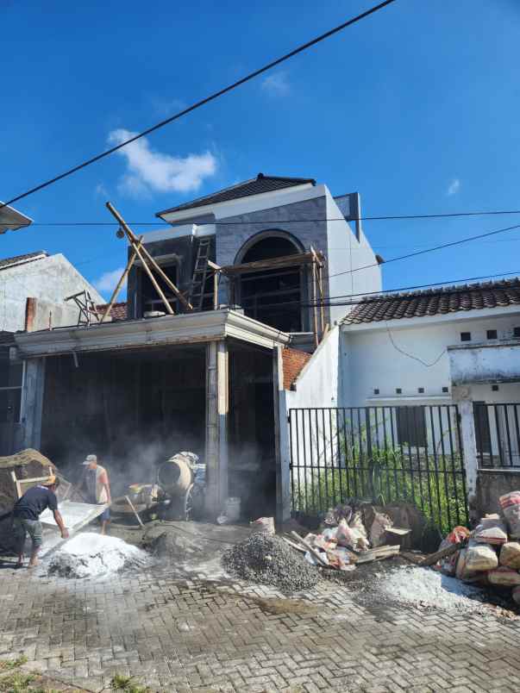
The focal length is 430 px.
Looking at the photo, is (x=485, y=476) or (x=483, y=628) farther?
(x=485, y=476)

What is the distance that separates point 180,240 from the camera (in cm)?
1588

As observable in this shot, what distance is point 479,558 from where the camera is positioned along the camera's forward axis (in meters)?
5.32

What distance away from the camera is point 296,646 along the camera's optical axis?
4102mm

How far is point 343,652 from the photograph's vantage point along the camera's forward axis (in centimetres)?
398

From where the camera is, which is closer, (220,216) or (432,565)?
(432,565)

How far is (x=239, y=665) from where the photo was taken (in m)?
3.77

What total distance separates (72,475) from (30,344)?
153 inches

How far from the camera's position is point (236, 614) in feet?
15.7

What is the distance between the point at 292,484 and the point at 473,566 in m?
3.74

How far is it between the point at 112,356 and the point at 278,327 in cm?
542

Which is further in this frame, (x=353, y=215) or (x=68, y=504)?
(x=353, y=215)

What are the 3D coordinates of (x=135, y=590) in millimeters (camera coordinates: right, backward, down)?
(-1577, -5457, 3104)

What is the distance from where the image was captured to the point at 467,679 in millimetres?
3568

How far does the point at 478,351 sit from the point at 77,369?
1091cm

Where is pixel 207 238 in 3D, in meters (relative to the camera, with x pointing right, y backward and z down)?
(-1.89, -15.46, -3.89)

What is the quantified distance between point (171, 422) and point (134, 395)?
5.29 ft

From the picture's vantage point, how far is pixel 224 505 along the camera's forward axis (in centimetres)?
884

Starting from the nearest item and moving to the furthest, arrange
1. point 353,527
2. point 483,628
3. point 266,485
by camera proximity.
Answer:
point 483,628 < point 353,527 < point 266,485

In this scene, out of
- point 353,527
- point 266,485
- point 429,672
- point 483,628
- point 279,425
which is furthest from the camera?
point 266,485

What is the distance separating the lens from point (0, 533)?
721 centimetres

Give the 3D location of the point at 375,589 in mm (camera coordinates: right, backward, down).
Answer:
(1476, -5492, 3102)

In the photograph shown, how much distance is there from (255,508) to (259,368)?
5.16 m
